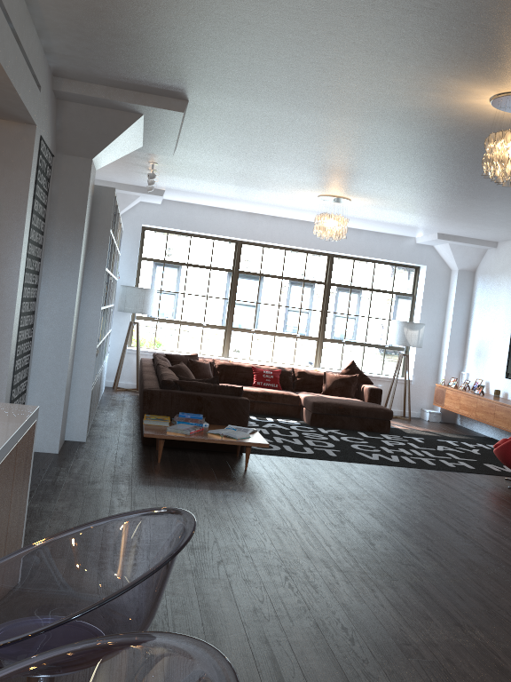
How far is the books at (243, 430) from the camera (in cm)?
758.5
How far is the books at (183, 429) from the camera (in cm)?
713.6
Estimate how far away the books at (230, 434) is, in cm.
721.5
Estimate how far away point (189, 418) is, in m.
7.53
